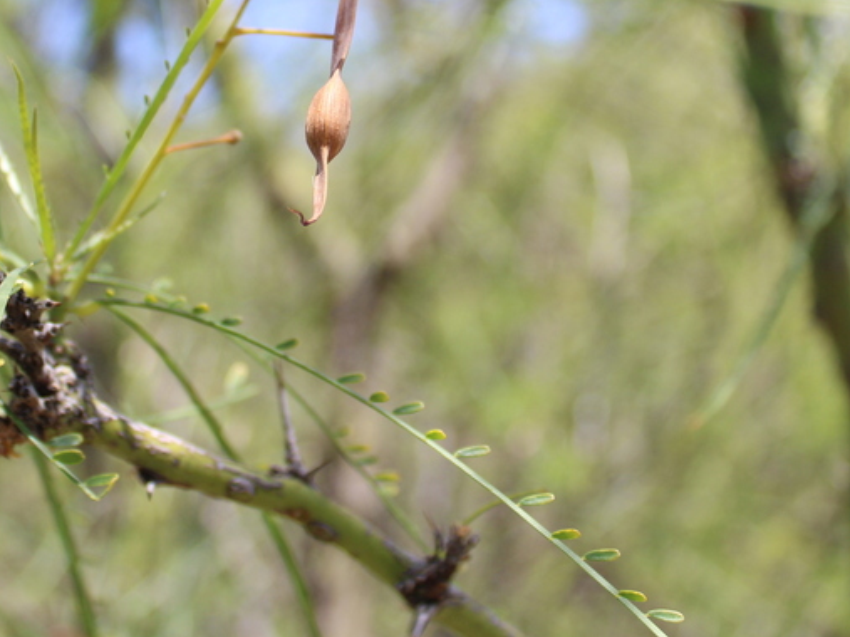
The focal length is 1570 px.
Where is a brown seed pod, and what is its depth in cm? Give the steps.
Pixel: (326, 138)
Opposite edges: (309, 227), (337, 71)
Size in the image = √((337 − 309)² + (227 − 71)²) = 158 px
True size ≈ 3.2 cm
Distance from the camera = focal length × true size / size in the image = 1570 × 3.2 / 158 = 31.8 cm
